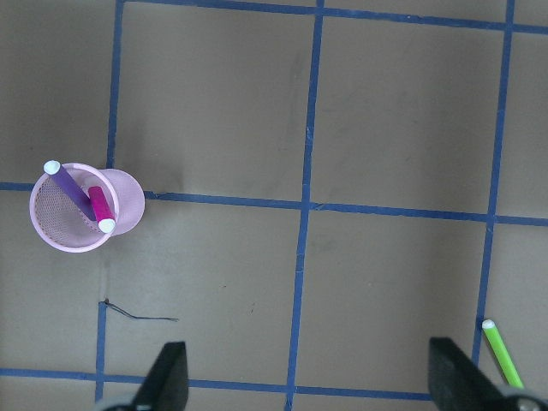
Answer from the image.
Operator: From the wrist cam's point of view, where is the pink pen at (104, 214) relative to the gripper's aim, horizontally and vertically?
(A) left: 18.4 cm; down: 2.2 cm (B) left: 18.4 cm; up: 2.2 cm (C) right: 18.4 cm; down: 2.2 cm (D) right: 18.4 cm; up: 2.2 cm
Robot: B
Operator: Say how far the tool tip is from the green pen at (490, 329).
(A) 44.4 cm (B) 21.6 cm (C) 91.4 cm
Robot: A
